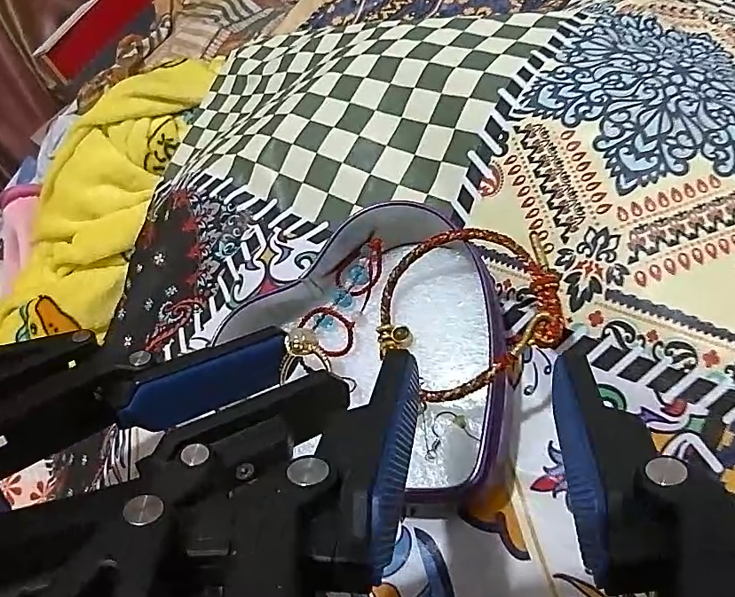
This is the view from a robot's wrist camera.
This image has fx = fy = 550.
Which sits further from the lens, the spot at (254, 542) or the spot at (245, 122)? -> the spot at (245, 122)
What depth would a depth sensor at the camera report for the spot at (332, 168), in cm? Round it. Don't use digits. -> twenty-four centimetres
For this image, determine the depth of the spot at (358, 572). Report lengths in cm. Round it. Don't use digits. -> seven centimetres
If you measured from the camera, would the spot at (121, 432) or the spot at (228, 69) be closer? -> the spot at (121, 432)
Checking: how far is the spot at (309, 307) from my camera right now, in cm? Round it. Don't use digits. -> nineteen centimetres
Taking depth into account, what's the distance between the spot at (121, 432) and the spot at (245, 122), in cm? Round it. Don't use digits. -> eighteen centimetres
